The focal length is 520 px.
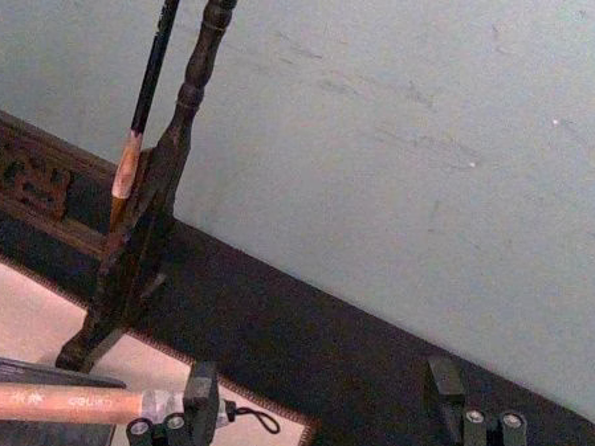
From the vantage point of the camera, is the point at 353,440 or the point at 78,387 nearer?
the point at 78,387

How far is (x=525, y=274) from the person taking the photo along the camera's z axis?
41.3cm

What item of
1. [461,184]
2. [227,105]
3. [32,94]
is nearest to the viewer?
[461,184]

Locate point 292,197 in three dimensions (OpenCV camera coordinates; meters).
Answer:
(-0.004, -0.022, 0.444)

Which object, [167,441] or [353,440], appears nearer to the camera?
[167,441]

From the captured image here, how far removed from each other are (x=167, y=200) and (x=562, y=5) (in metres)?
0.285

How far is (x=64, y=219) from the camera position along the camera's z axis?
31.0cm

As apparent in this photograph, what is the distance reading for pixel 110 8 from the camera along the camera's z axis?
16.83 inches

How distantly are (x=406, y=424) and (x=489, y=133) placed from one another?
216mm

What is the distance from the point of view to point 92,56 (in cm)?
44.8

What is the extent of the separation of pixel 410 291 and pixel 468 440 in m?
0.316

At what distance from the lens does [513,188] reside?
0.392 meters

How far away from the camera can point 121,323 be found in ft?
1.029

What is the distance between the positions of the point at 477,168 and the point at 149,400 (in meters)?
0.296

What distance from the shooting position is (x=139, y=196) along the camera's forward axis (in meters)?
0.278

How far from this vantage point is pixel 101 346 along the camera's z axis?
0.981ft

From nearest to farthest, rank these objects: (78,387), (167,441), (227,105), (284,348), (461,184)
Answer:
(167,441), (78,387), (284,348), (461,184), (227,105)

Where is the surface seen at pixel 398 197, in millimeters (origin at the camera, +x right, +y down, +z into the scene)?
(81, -20, 420)

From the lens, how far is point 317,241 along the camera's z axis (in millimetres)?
453

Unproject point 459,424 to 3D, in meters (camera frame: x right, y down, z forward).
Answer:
(0.044, 0.055, 0.142)

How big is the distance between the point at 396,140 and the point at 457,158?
4.8 centimetres

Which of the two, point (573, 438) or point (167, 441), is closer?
point (167, 441)

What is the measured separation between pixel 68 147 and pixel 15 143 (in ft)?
0.107
